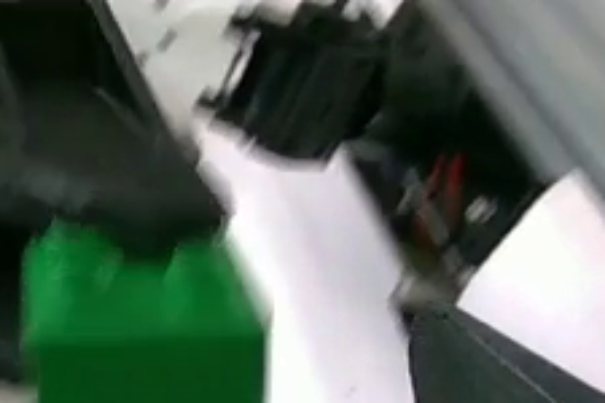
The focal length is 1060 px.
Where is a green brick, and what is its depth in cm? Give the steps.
Pixel: (138, 347)
Edges: (22, 338), (263, 316)
Apparent size = sqrt((263 - 22)**2 + (338 - 316)**2) = 242 px
True size ~ 3.2 cm
Depth = focal length * true size / apparent size = 1060 * 3.2 / 242 = 14.0 cm
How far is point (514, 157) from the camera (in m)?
0.562
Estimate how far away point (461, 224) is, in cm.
59.0
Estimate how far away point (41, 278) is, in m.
0.162
